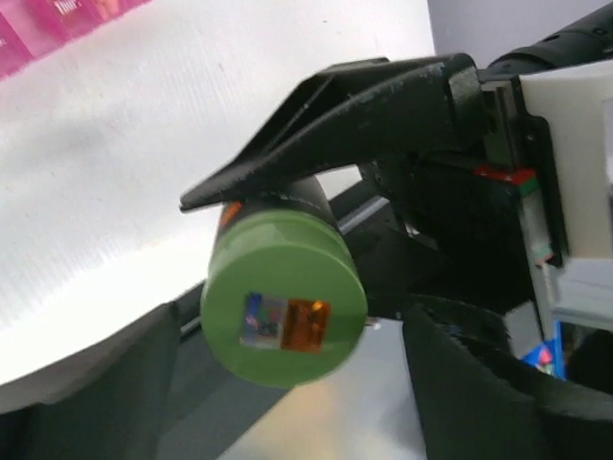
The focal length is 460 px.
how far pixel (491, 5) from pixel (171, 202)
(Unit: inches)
Around 21.1 in
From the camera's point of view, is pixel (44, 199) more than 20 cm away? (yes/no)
Yes
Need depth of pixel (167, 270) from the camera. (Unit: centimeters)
Around 38.9 cm
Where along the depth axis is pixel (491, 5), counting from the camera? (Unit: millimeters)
Around 653 mm
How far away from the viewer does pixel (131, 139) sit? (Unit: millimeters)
Around 361 mm
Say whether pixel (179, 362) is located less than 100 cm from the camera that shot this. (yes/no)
Yes
